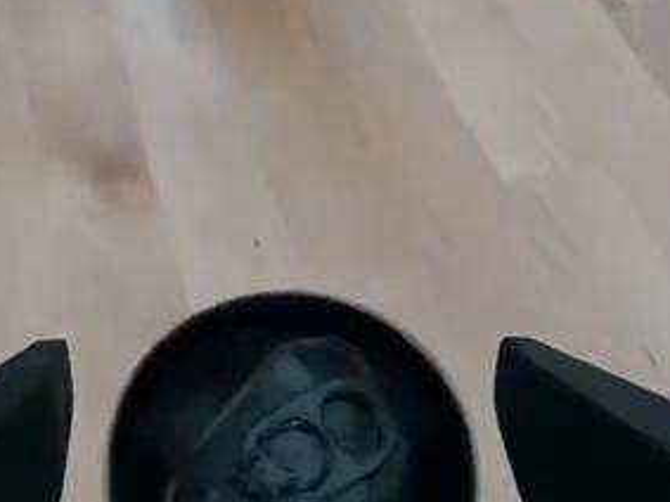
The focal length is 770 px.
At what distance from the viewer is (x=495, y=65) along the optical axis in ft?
1.236

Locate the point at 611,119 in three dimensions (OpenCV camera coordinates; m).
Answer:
(0.121, -0.059, 0.365)

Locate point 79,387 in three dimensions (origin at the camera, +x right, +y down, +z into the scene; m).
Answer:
(-0.094, 0.050, 0.271)

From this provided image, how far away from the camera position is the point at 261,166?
1.091 ft

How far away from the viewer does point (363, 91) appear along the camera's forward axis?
0.360 metres

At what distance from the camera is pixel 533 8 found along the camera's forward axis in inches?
15.74

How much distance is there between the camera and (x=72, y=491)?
25.2cm

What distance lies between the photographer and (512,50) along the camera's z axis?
0.382 meters

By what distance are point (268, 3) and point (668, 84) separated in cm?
19.1

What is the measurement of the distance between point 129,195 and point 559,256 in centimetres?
17.7

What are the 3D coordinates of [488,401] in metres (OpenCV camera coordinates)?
(0.054, 0.054, 0.288)

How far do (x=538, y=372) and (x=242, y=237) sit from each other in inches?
8.79

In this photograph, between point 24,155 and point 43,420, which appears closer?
point 43,420

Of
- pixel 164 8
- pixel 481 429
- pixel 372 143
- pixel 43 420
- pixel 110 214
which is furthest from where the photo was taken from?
pixel 164 8

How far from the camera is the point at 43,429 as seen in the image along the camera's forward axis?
0.084 m

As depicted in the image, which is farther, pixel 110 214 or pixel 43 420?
pixel 110 214

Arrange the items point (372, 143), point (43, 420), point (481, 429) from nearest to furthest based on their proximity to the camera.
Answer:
point (43, 420) < point (481, 429) < point (372, 143)

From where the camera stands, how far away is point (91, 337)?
0.925 feet

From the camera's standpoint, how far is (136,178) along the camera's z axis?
32.2 cm

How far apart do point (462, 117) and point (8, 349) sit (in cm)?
21.9

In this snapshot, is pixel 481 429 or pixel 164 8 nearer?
pixel 481 429

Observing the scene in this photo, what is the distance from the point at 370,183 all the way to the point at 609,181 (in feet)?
0.331

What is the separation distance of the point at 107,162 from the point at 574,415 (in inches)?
10.66
